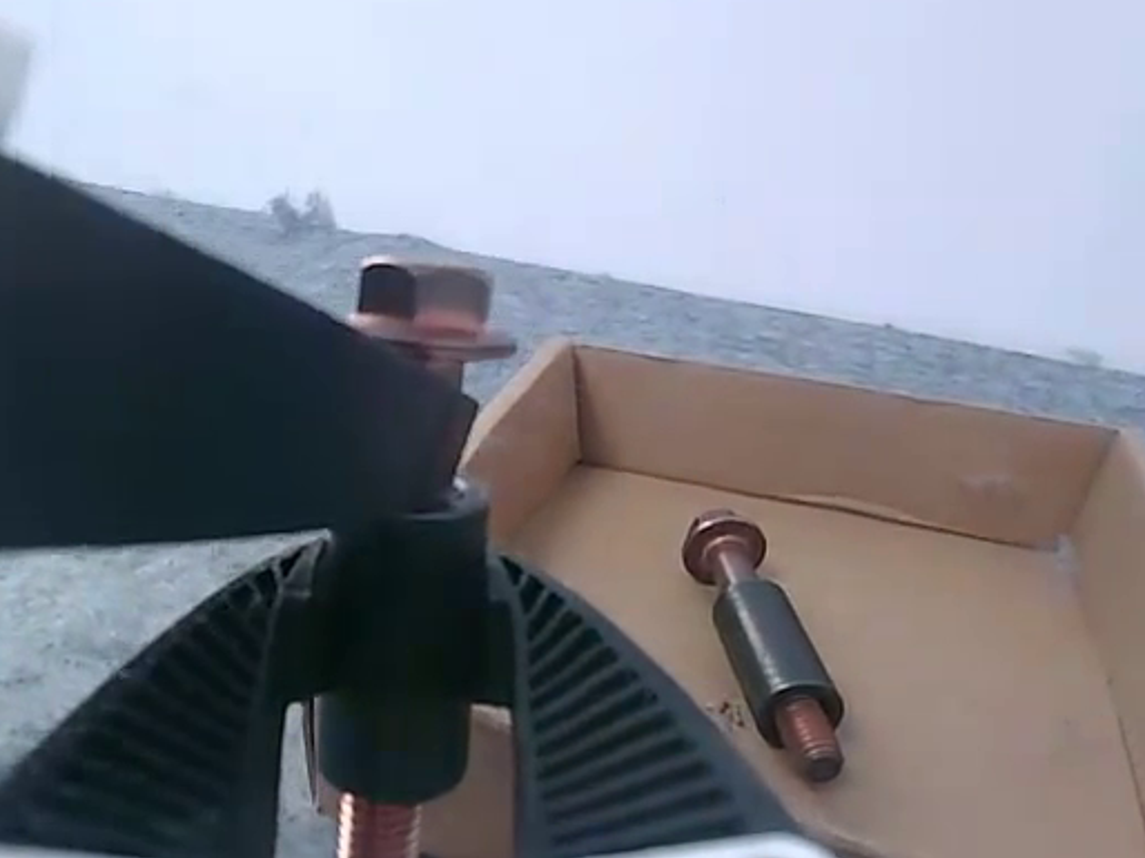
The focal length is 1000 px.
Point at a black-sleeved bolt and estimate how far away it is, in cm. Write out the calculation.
Location: (796, 705)
Edge pixels: (731, 663), (802, 629)
Size in the image = √((802 − 731)² + (663 − 629)²) = 79 px
Real size ≈ 1.7 cm
Depth = focal length × real size / size in the image = 1000 × 1.7 / 79 = 21.5 cm
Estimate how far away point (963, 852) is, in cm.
18.5
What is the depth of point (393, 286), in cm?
11.3
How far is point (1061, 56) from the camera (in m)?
0.351
